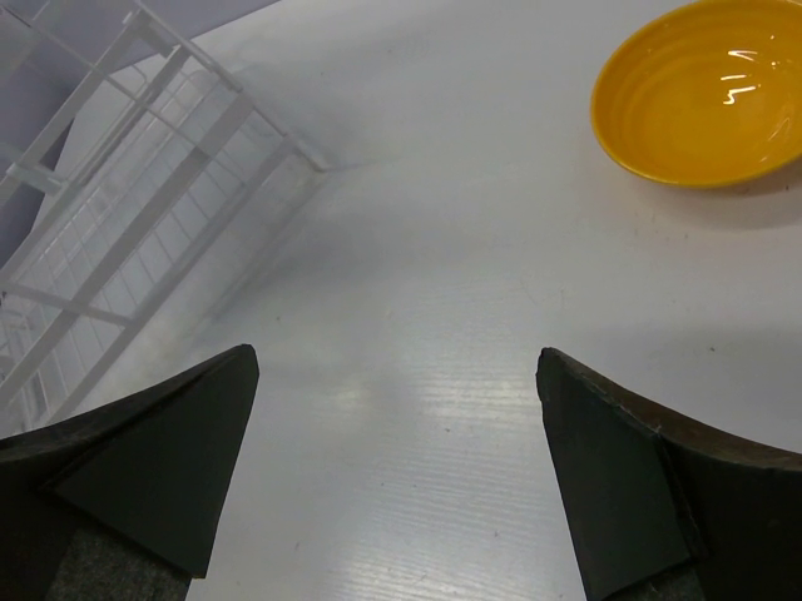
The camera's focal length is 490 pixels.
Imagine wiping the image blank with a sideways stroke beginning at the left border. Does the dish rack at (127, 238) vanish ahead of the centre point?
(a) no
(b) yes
(b) yes
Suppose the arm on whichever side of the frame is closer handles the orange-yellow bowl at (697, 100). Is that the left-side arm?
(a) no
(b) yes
(a) no
